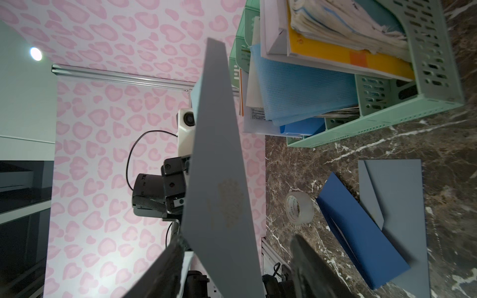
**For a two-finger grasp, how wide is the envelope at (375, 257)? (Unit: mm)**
about 96 mm

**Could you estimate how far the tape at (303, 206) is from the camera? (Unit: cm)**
about 53.1 cm

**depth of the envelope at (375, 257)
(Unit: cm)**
about 34.7 cm

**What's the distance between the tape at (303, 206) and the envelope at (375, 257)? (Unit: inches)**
about 8.0 in

